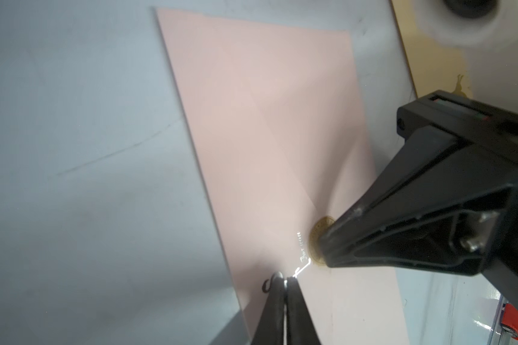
Relative to the gripper's fingertips, the shiny gold seal seen at (315, 242) is positioned 0.02 metres right, 0.01 metres up and 0.02 metres forward.
Measured sideways from the fingers, the position of the envelope seen at (266, 124) is 0.01 metres left.
Moving straight along its axis, the tool tip reaches the level of the envelope seen at (266, 124) after 0.03 metres.
From the hand camera's perspective, the envelope seen at (266, 124) is offset from the gripper centerline by 0.07 metres up.
